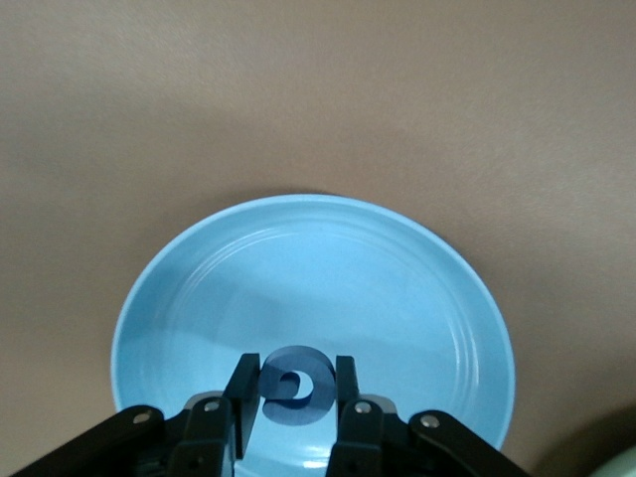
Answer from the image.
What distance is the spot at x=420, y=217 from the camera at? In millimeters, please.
193
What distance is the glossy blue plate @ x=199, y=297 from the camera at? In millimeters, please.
200
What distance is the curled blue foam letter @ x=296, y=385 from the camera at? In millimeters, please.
154
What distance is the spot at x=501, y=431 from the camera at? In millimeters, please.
185
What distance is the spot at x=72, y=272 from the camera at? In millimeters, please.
210
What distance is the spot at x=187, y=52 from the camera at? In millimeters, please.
182
